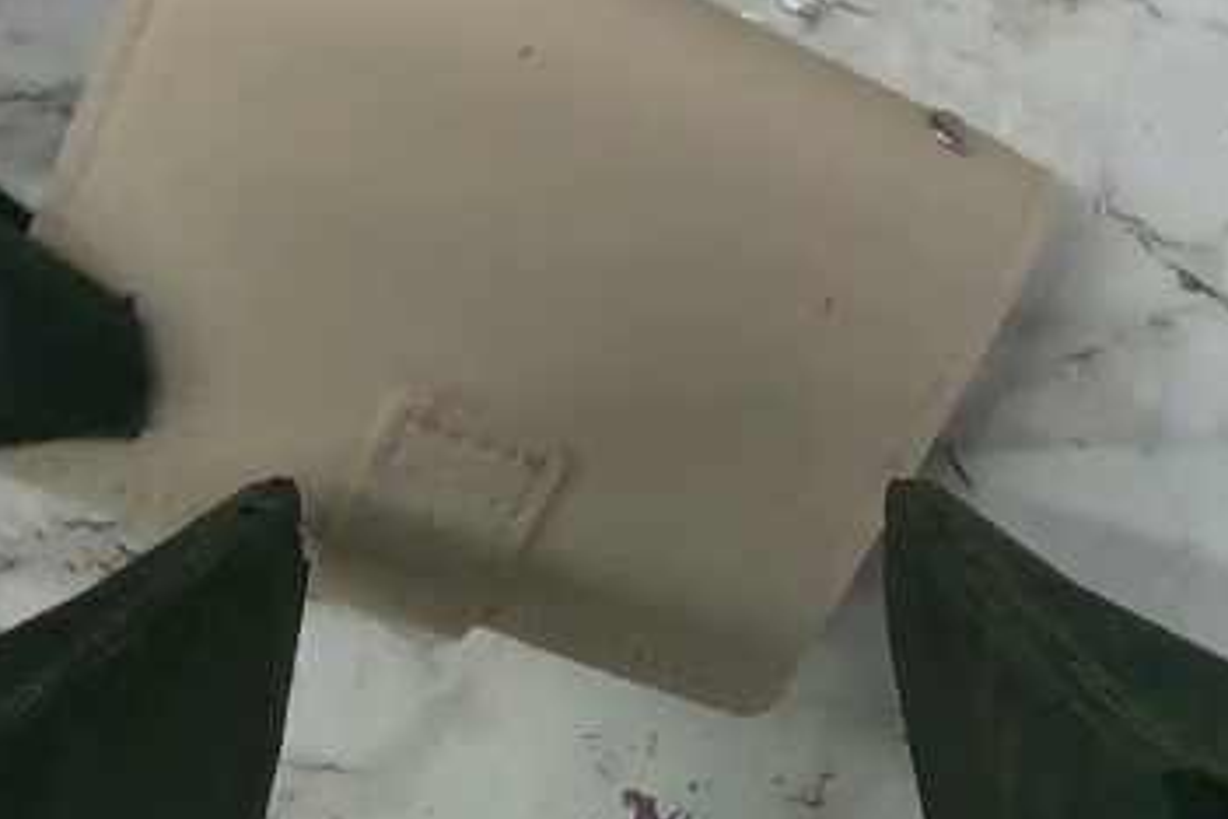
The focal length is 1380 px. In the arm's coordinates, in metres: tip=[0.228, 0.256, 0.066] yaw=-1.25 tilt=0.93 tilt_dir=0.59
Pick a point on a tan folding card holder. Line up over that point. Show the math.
Tan folding card holder: at (586, 288)
Where the gripper would land: (601, 510)
Error right in the picture ~ 0.002 m
Error up in the picture ~ 0.025 m
Picture right, in the arm's axes = (cos(yaw), sin(yaw)) = (cos(-1.25), sin(-1.25)) = (0.315, -0.949)
Picture up, in the arm's axes = (-sin(yaw), cos(yaw)) = (0.949, 0.315)
Move = error right * picture right + error up * picture up = 0.002 * (0.315, -0.949) + 0.025 * (0.949, 0.315) = (0.024, 0.006) m
Target = tip + move = (0.228, 0.256) + (0.024, 0.006) = (0.252, 0.262) m
Distance to move = sqrt(0.024**2 + 0.006**2) = 0.025 m
Lined up already (within 0.02 m)? 0.025 >= 0.02, so no
